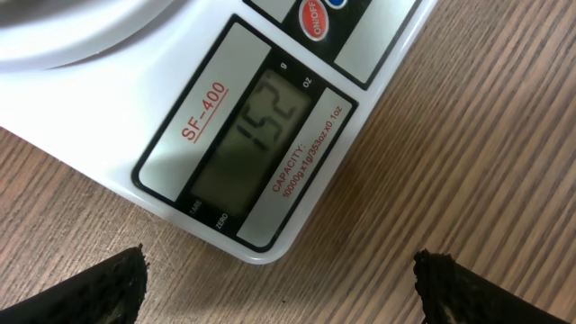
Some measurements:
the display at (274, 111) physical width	2.0 cm.
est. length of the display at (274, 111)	5.1 cm.
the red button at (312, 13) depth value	10.5 cm.
